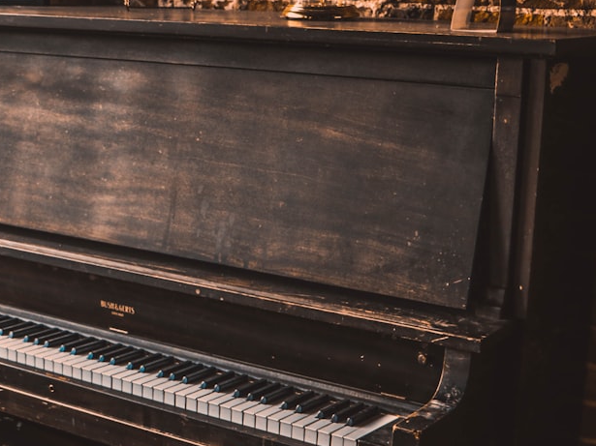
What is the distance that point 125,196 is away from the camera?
92.1 inches

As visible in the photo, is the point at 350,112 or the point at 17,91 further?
the point at 17,91

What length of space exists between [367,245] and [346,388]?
0.29 meters

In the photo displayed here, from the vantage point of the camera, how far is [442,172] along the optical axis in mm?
1932

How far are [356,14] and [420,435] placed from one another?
1.08m

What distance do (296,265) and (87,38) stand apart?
0.80 metres

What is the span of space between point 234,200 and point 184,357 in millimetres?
368

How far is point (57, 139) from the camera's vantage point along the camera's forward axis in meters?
2.46

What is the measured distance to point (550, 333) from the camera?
2.10 meters

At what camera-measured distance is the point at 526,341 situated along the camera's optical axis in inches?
76.4

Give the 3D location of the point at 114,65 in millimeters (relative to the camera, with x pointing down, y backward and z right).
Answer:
(-372, -2373, -432)

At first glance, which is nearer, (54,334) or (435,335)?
(435,335)

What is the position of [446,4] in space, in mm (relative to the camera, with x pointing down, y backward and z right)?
(-534, -2451, 362)

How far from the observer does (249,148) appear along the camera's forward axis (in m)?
2.17

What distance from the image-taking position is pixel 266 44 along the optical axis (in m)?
2.14

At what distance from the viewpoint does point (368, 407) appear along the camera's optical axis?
1.93m

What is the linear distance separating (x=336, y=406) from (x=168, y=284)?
1.56ft

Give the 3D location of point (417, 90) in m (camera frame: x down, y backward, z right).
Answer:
(-0.26, -1.96, 0.23)

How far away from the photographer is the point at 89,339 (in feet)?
7.64

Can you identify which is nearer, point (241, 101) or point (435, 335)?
point (435, 335)

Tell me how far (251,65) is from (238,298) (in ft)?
1.67
